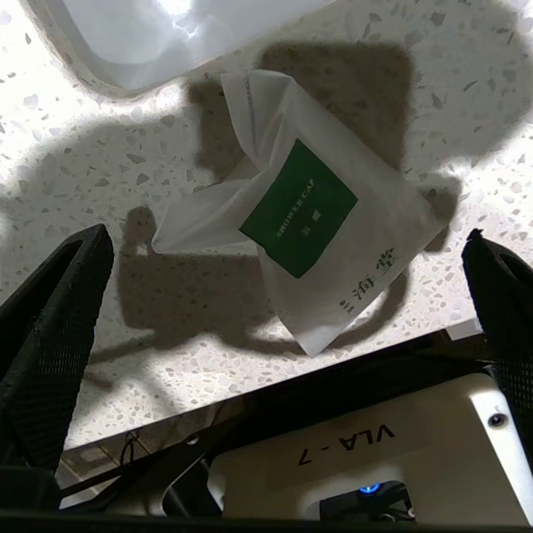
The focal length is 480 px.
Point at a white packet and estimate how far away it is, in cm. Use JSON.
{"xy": [340, 223], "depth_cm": 13.8}
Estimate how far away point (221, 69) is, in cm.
14.1
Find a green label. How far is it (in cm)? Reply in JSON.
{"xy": [297, 217], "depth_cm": 12.8}
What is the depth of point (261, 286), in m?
0.181
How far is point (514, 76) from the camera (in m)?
0.138
